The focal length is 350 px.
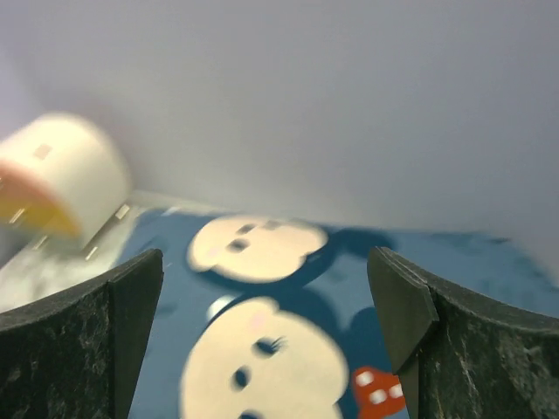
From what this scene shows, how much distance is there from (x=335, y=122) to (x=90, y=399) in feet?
1.719

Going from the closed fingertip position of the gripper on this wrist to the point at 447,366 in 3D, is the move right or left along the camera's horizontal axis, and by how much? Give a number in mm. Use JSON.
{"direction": "right", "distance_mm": 47}

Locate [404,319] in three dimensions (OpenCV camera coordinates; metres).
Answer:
(0.039, 0.034, 0.108)

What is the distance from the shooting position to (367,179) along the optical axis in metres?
0.610

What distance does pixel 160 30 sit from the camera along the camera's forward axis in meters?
0.551

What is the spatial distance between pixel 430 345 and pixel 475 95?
18.49 inches

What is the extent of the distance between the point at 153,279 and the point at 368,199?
0.551m

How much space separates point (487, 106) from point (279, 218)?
440 millimetres

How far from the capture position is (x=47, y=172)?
1.951 ft

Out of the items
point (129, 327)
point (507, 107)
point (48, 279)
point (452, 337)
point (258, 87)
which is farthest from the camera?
point (48, 279)

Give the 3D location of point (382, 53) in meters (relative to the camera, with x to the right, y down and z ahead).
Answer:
(0.137, -0.213, 0.462)

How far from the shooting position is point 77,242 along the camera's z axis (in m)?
0.679

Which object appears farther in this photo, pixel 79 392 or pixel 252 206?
pixel 252 206

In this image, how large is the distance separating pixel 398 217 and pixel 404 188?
7.0 centimetres

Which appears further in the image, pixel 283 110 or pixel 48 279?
pixel 48 279

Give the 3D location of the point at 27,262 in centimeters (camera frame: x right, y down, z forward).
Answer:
(-55.8, 11.3, 74.7)

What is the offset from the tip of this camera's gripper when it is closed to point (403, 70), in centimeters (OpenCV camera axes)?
(17.5, -21.1, 31.8)

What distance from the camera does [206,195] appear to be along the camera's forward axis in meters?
0.795

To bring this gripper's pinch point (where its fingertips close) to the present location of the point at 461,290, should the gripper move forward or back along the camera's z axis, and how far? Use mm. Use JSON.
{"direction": "back", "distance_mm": 54}

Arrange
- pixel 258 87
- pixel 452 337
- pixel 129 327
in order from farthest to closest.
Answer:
pixel 258 87 → pixel 129 327 → pixel 452 337

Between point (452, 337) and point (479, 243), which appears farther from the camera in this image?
point (479, 243)

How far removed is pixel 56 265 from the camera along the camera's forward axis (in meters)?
0.736

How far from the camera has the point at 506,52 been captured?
0.413 meters

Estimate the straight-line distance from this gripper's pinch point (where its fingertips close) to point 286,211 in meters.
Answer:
0.591

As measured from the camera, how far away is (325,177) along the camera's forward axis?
64.1 cm

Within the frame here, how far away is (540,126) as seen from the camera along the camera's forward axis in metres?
0.455

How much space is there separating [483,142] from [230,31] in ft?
1.340
